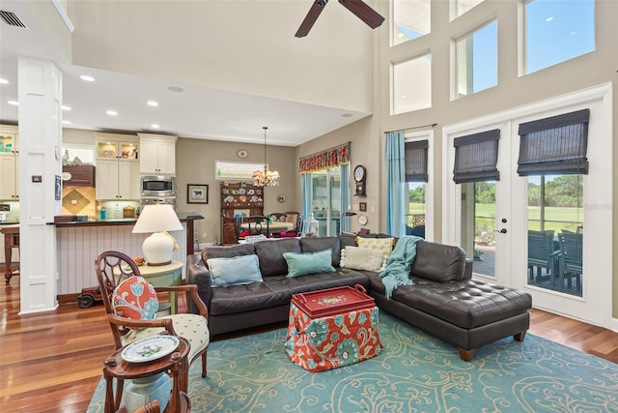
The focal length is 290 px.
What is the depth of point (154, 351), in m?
1.370
